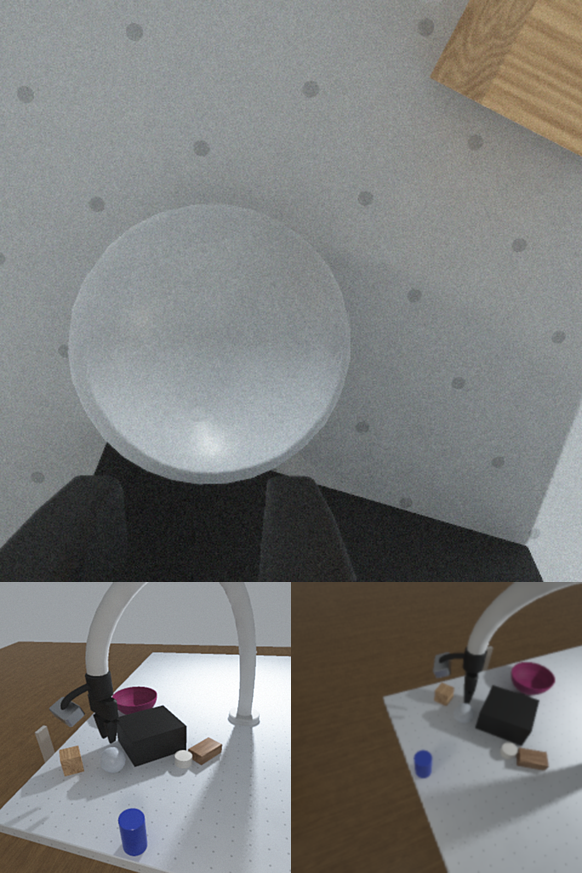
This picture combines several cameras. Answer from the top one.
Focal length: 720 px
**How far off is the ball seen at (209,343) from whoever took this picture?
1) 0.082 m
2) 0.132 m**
2

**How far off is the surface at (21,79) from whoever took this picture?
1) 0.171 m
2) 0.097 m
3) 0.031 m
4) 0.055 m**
1

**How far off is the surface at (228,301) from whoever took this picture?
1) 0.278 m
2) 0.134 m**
2

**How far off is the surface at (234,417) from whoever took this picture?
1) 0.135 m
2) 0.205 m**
1

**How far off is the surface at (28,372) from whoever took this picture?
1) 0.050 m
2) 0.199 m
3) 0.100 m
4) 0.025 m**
2

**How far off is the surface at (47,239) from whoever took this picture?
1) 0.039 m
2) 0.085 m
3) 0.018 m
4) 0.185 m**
4

